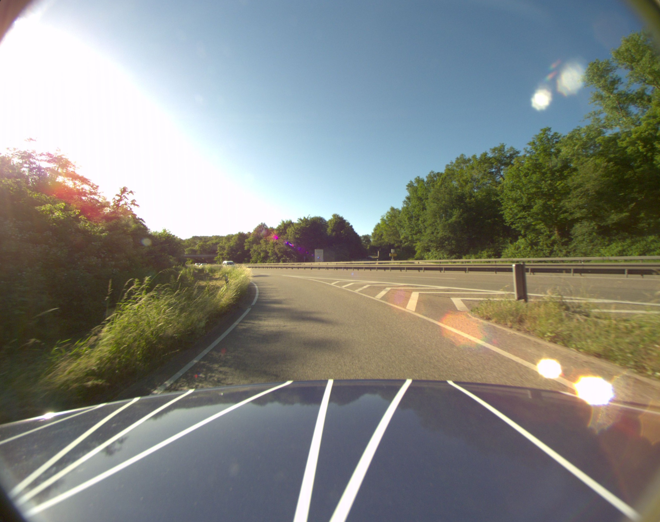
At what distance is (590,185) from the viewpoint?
23.7m

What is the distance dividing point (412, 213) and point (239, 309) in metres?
48.9

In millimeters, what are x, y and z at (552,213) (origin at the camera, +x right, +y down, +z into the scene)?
(29513, -6667, 30910)

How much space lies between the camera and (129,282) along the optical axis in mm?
7978

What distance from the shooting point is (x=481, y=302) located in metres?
7.73

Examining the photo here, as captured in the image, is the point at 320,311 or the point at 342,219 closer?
the point at 320,311

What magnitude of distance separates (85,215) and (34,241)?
17.8 feet

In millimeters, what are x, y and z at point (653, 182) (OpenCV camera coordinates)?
(35558, -8971, 25567)

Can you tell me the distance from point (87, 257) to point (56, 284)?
181cm

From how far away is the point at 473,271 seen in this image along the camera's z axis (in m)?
19.0

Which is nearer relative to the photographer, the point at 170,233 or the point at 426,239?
the point at 170,233

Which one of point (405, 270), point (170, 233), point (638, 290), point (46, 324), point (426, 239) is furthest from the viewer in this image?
point (426, 239)

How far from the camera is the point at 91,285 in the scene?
651cm

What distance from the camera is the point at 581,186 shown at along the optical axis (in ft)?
82.7

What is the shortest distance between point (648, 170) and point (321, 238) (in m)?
57.0

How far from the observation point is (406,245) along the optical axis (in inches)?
2495

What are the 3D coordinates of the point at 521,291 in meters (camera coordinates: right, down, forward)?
(3.90, 0.58, 4.77)

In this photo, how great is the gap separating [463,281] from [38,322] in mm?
16053

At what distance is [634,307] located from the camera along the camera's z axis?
6170 mm

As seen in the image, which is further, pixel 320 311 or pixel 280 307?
pixel 280 307

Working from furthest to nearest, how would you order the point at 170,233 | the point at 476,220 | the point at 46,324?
the point at 476,220
the point at 170,233
the point at 46,324

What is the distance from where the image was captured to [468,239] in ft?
155

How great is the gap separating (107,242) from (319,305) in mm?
8162
